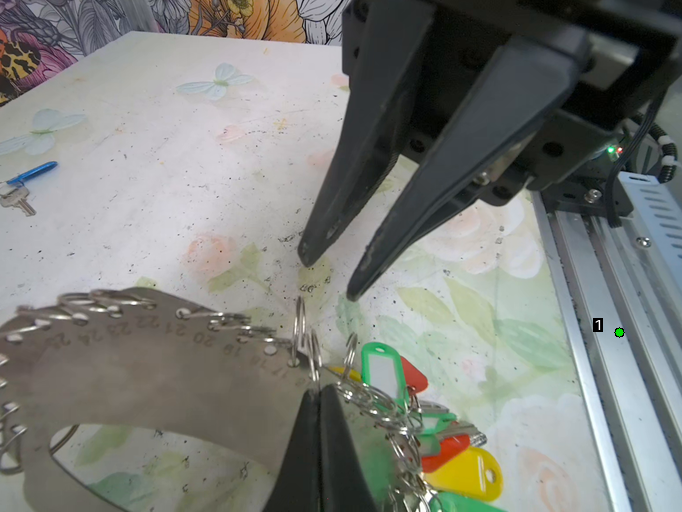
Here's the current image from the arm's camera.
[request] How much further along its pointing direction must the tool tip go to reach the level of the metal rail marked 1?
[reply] ~9.7 cm
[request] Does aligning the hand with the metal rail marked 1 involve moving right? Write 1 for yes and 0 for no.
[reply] 1
